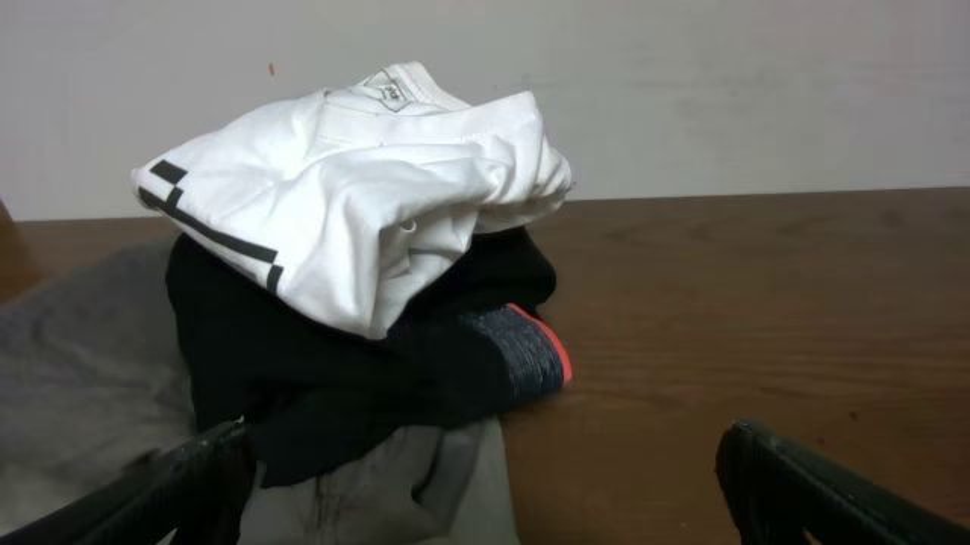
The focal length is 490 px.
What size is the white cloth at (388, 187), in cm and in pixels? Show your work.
Real size ≈ 18.2 cm
Edges: (234, 265), (539, 112)
Size in the image = √((539 - 234)² + (265 - 112)²) = 341 px
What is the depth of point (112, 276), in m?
0.296
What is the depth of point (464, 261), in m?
0.290
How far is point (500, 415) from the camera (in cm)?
32.5
